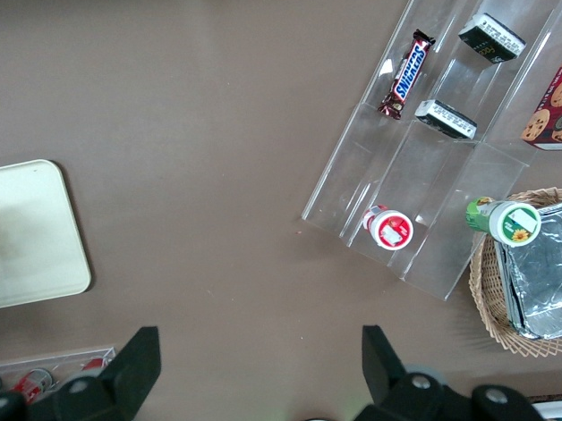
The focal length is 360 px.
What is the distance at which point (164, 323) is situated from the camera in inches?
26.23

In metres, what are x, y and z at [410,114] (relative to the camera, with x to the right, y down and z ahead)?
(0.214, -0.159, 0.585)

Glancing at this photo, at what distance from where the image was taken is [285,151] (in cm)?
61.0

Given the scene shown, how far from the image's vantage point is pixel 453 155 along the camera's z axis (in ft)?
1.962

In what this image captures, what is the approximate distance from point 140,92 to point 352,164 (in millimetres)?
377

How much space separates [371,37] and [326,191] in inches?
10.36

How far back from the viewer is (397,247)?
43.3 cm

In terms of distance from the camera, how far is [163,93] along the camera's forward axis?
59.5 cm

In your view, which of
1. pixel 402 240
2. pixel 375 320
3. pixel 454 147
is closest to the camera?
pixel 402 240

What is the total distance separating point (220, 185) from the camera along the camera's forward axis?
0.621m

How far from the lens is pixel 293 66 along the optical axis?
58.5cm

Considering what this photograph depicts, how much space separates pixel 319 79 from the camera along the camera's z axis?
589mm

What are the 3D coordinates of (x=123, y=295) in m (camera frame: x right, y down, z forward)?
(-0.289, 0.156, 0.658)

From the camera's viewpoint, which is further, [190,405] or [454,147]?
[190,405]

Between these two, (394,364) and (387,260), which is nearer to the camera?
(394,364)

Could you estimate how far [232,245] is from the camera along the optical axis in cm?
63.9

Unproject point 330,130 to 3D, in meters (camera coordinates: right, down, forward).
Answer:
(0.085, -0.136, 0.603)

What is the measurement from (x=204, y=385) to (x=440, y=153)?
60.9 centimetres

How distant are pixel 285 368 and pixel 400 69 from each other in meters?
0.560

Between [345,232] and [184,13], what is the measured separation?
450 mm

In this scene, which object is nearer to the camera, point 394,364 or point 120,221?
point 394,364

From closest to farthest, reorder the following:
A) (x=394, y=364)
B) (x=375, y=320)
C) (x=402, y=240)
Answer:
1. (x=394, y=364)
2. (x=402, y=240)
3. (x=375, y=320)

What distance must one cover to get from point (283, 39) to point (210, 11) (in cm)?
12.4
